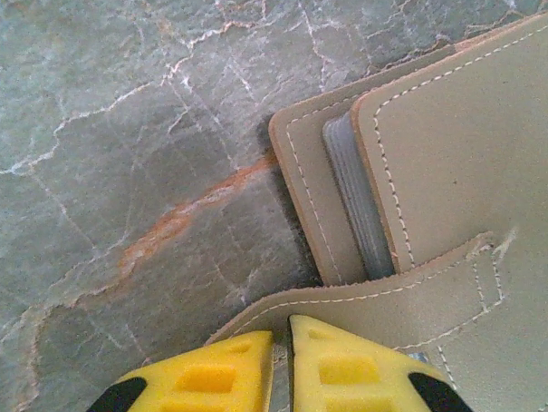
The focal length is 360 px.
Q: Tell me if point (x=492, y=191) is beyond 20 centimetres from the camera. Write 1 for yes and 0 for no.
A: 0
Q: how far away is the credit cards seen at (x=358, y=197) from the camera in this shot
A: approx. 8.3 centimetres
Q: depth of the card holder seen at (x=457, y=157)
A: approx. 8.0 centimetres
